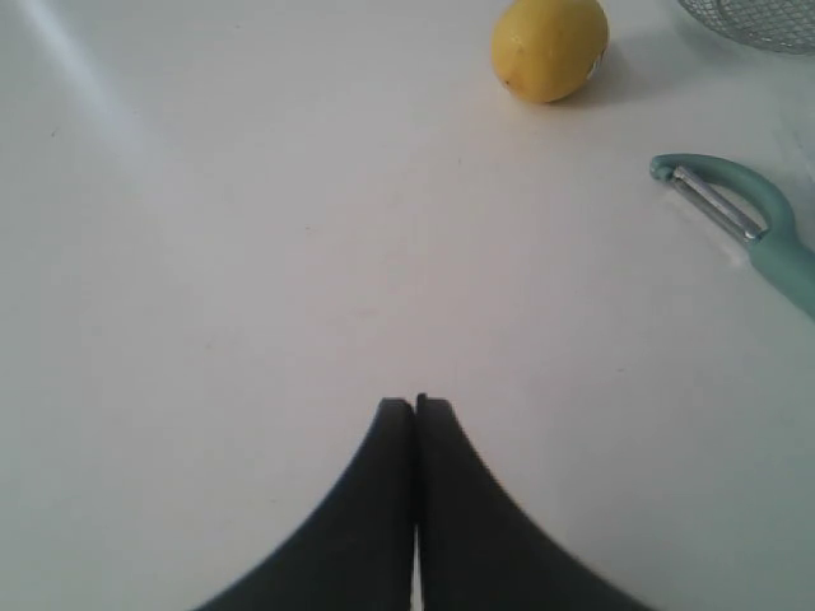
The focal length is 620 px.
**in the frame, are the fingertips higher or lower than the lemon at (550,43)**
lower

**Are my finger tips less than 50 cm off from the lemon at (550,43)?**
yes

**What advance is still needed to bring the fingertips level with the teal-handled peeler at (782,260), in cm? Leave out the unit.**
12.9

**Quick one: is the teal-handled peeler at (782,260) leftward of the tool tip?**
no

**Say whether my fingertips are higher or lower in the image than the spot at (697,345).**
lower

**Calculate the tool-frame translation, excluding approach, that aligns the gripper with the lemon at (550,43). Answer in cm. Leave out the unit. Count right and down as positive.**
6.9, -7.1

